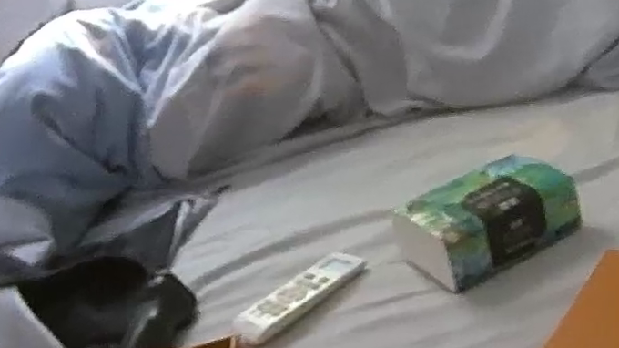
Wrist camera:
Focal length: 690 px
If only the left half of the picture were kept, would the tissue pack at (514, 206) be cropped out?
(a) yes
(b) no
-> (a)
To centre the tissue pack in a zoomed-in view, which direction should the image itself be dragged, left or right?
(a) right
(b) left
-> (b)
